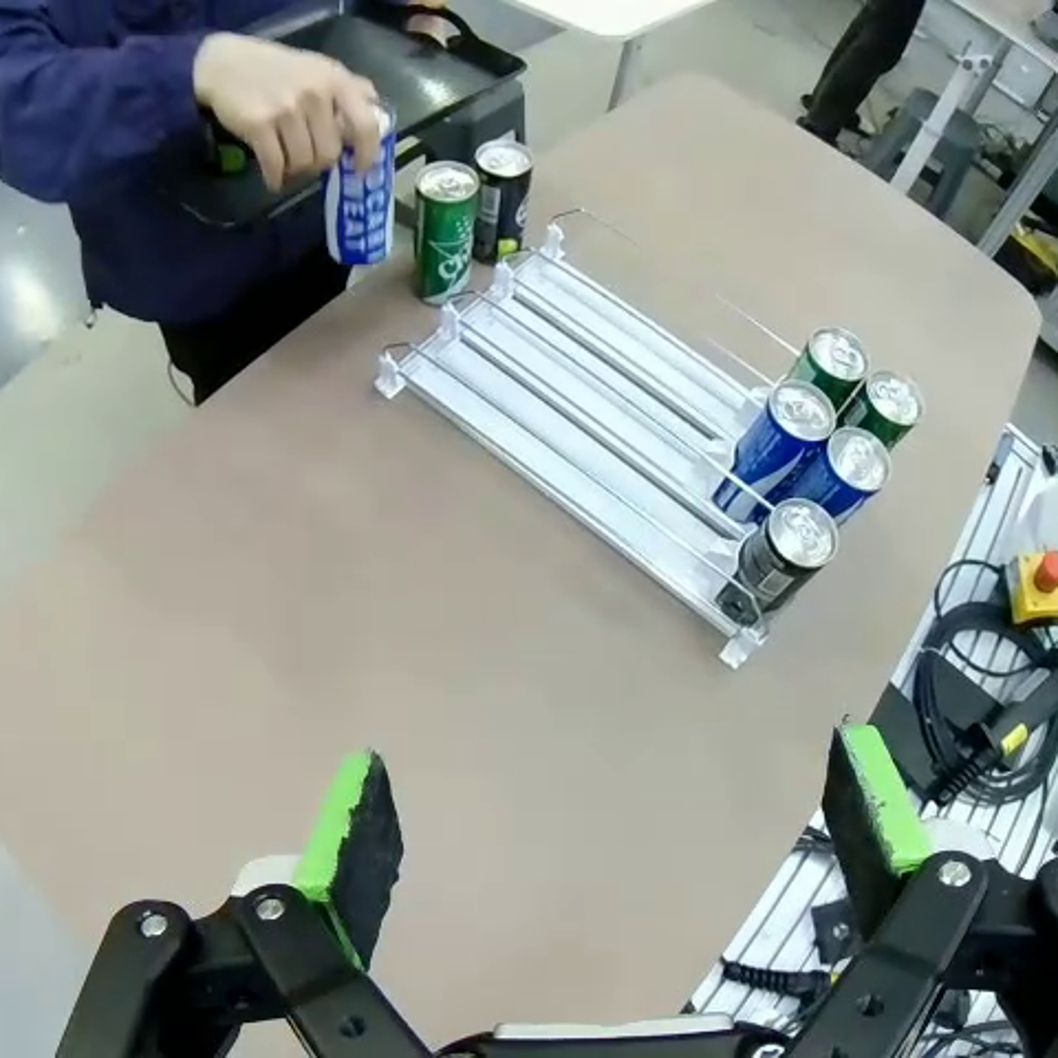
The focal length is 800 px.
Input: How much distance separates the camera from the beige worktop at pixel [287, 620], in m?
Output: approx. 0.570 m
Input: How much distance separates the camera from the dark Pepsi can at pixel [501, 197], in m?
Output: approx. 0.659 m
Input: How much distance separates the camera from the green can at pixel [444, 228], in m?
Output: approx. 0.624 m
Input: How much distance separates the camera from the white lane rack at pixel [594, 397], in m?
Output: approx. 0.685 m
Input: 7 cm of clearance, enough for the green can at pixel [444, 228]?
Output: yes
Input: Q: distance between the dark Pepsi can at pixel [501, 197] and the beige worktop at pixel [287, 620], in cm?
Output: approx. 40.2 cm
